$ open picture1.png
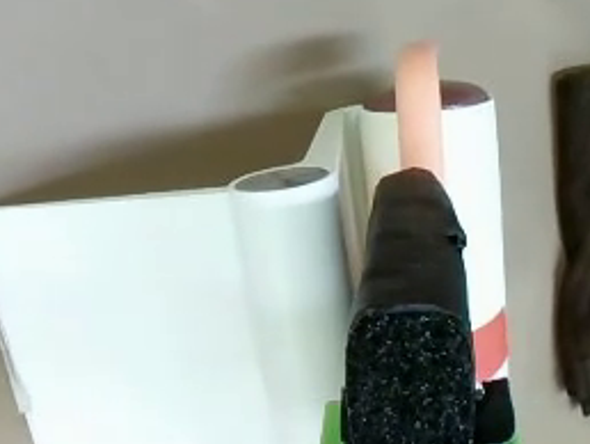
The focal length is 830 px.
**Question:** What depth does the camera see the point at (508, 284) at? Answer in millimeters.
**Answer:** 350 mm

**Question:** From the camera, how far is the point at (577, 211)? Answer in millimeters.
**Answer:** 359 mm

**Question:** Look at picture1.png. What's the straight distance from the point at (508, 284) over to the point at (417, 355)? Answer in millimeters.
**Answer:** 248 mm

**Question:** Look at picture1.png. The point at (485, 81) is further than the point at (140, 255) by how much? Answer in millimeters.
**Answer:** 109 mm

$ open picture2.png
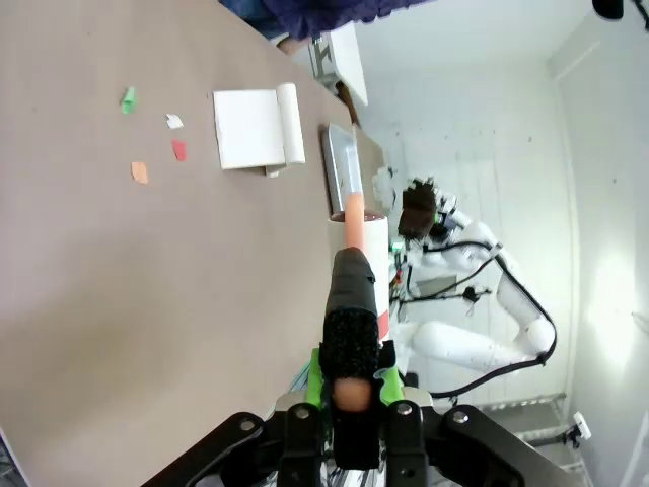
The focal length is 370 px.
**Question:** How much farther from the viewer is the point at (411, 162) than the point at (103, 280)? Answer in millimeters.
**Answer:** 3586 mm

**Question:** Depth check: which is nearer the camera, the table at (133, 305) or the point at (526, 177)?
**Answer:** The table at (133, 305)

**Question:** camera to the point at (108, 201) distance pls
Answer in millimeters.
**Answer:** 272 mm

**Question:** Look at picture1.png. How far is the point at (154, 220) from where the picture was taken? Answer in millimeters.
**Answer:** 212 mm

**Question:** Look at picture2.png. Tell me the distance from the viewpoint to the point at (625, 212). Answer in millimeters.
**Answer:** 2291 mm

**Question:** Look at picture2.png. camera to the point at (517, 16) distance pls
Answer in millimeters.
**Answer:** 2367 mm

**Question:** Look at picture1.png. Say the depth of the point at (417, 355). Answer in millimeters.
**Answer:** 114 mm

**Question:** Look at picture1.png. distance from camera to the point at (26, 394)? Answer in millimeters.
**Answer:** 244 mm

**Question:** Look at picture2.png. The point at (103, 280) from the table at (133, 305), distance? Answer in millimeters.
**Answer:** 40 mm

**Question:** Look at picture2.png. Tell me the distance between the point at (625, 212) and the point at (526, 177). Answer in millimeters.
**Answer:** 1294 mm

